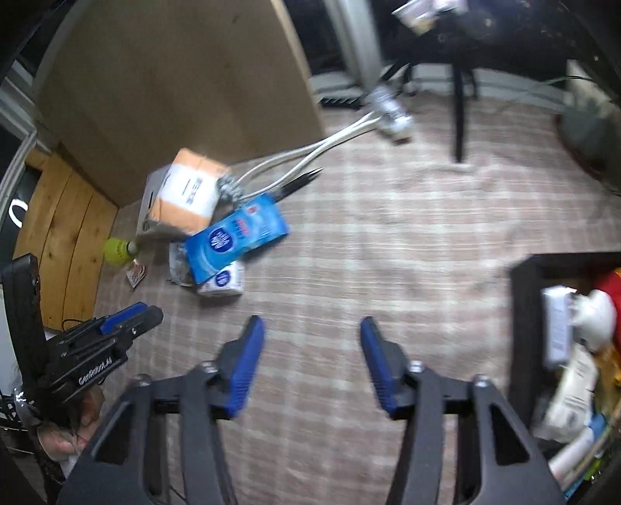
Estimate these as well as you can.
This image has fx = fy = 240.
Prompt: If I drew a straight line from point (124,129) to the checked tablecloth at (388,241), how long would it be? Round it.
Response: 0.41 m

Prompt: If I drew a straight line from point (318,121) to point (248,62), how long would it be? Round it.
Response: 0.12 m

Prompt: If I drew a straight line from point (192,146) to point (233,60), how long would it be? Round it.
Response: 0.15 m

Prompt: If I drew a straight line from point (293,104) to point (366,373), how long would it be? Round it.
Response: 0.30 m

